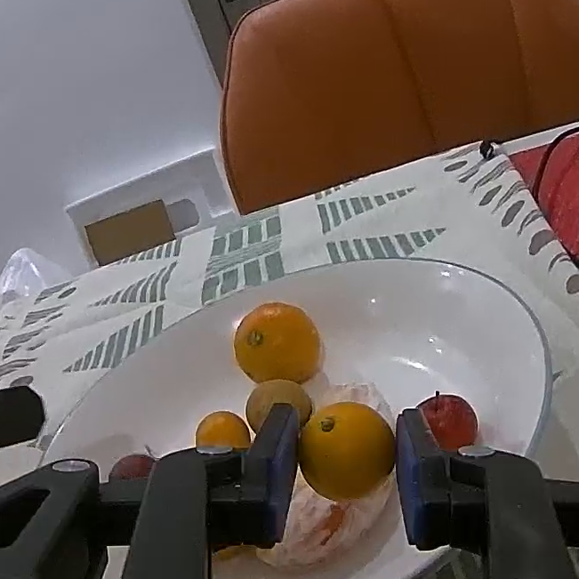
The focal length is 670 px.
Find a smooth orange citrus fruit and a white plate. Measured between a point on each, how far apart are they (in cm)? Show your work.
Smooth orange citrus fruit: pixel (276, 342), depth ≈ 28.3 cm
White plate: pixel (404, 326), depth ≈ 28.2 cm
Gap across the image ≈ 5.5 cm
Depth gap = 28.3 − 28.2 = 0.1 cm
Total distance = √(gap across the image² + depth gap²) = √(5.5² + 0.1²) = 5.5 cm
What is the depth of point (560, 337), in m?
0.255
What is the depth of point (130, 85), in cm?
161.2
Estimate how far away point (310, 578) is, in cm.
19.6
